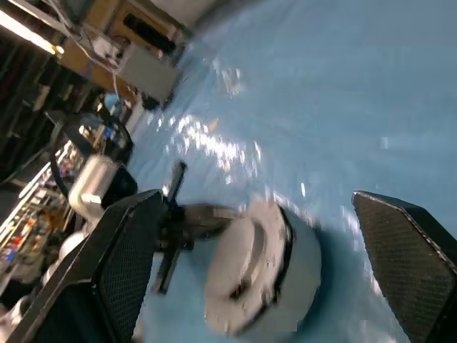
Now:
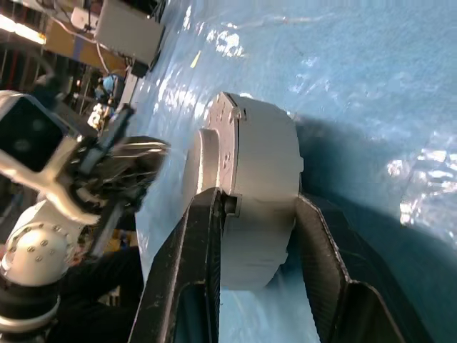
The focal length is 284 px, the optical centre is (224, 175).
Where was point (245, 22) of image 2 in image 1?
[265, 117]
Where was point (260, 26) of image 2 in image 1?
[277, 127]
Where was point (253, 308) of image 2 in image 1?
out of view
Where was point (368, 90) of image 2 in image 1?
hidden
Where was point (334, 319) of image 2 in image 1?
on the gripper
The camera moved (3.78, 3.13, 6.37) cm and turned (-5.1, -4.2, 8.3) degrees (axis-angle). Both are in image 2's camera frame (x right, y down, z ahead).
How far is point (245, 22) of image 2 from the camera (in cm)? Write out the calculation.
Match in image 1: (265, 117)
Lens distortion: small
Without the rotation = (265, 117) rotated by (5.1, 4.2, -8.3) degrees = (277, 82)
Parallax in y = 82 - 22 = 60 px
Pixels from centre = 82 - 175 = -93 px
Depth = (focal length * move down - pixels from centre * move ahead) / parallax = (284 * 3.13 - (-93) * 6.37) / 60 = (888.92 - (-592.41)) / 60 = 1481.33 / 60 = 24.7 cm
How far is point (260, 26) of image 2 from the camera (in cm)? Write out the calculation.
Match in image 1: (277, 127)
Lens distortion: small
Without the rotation = (277, 127) rotated by (5.1, 4.2, -8.3) degrees = (290, 91)
Parallax in y = 91 - 26 = 65 px
Pixels from centre = 91 - 175 = -84 px
Depth = (focal length * move down - pixels from centre * move ahead) / parallax = (284 * 3.13 - (-84) * 6.37) / 65 = (888.92 - (-535.08)) / 65 = 1424 / 65 = 21.9 cm
